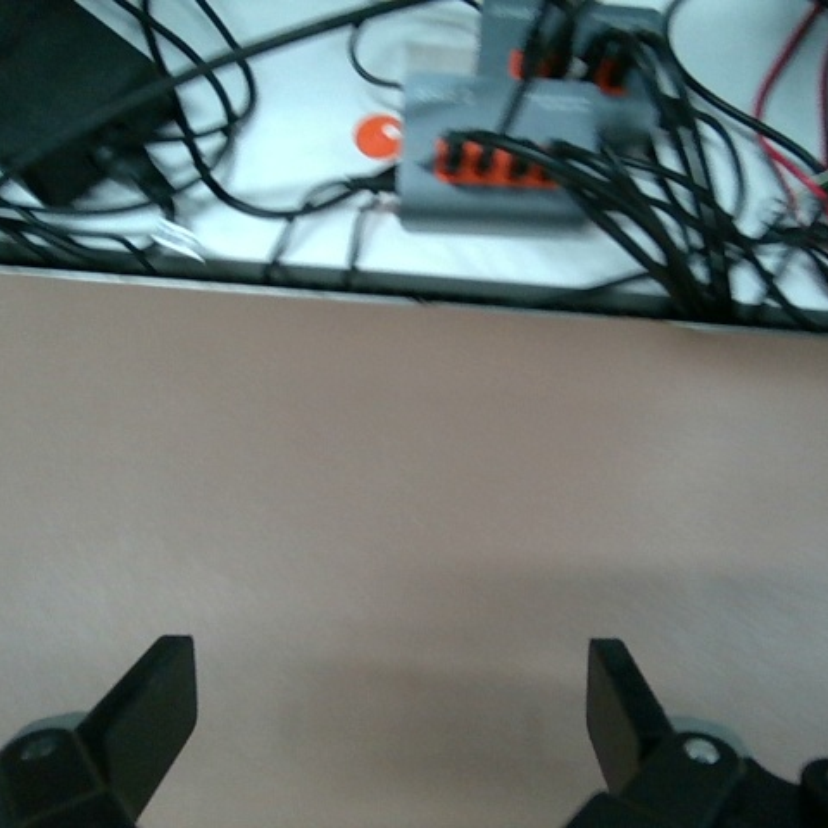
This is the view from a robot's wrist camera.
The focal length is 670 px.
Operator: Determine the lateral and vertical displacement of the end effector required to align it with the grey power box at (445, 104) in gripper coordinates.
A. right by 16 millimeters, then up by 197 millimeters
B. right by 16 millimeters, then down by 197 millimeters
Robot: A
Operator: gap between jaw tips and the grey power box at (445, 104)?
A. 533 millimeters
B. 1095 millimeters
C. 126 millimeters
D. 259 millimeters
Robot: D
